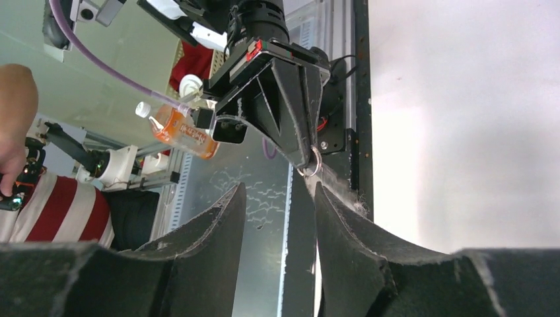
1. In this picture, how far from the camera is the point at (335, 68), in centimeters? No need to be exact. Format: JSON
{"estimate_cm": 56}
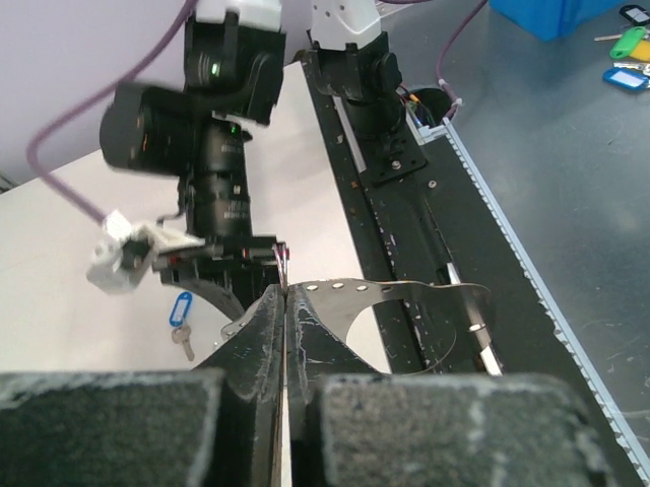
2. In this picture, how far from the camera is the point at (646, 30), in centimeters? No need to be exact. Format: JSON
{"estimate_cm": 55}
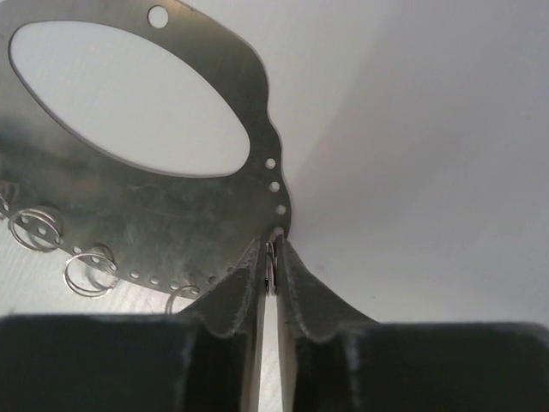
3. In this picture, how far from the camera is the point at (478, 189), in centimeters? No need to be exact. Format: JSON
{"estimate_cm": 15}
